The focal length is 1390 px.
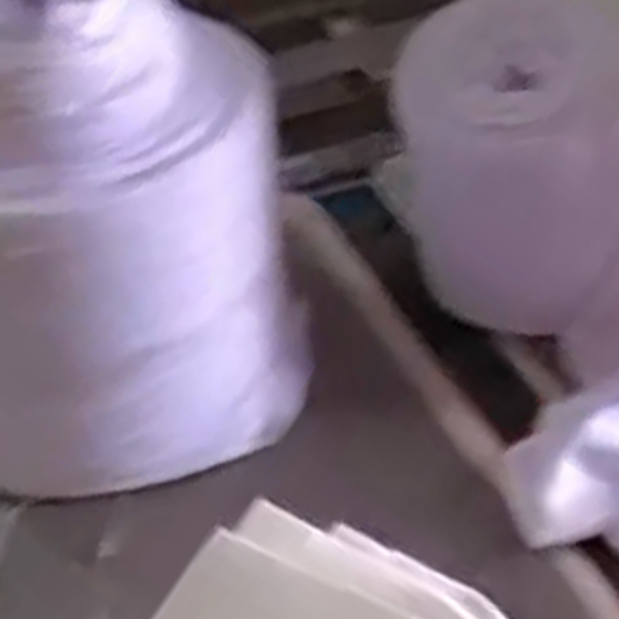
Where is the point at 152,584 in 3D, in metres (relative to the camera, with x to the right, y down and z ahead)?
(-0.084, 0.149, 0.785)

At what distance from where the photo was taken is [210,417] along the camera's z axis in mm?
793

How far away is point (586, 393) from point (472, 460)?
0.09m

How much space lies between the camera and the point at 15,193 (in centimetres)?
68.9

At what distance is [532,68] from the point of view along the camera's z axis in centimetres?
80.9

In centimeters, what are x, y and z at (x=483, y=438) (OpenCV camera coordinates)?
(10.4, 7.7, 83.7)

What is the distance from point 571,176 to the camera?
768 mm

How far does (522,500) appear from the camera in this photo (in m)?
0.81

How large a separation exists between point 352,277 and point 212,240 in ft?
0.64

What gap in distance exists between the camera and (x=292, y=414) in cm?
85.0

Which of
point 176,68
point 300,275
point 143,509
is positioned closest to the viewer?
point 176,68

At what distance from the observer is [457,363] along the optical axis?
3.262 ft

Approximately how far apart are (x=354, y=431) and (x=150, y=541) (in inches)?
5.43

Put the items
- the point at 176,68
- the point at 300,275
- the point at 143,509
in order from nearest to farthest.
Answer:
the point at 176,68 < the point at 143,509 < the point at 300,275

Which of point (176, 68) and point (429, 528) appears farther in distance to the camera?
point (429, 528)

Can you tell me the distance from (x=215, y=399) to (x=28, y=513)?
11.8cm

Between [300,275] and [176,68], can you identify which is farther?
[300,275]

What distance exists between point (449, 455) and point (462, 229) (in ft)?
0.44

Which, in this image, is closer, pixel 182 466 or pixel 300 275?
pixel 182 466

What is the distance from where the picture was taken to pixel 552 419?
859 mm

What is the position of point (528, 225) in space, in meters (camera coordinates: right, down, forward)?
(0.127, -0.048, 0.799)

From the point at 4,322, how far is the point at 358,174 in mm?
374

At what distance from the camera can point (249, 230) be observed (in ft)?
2.57
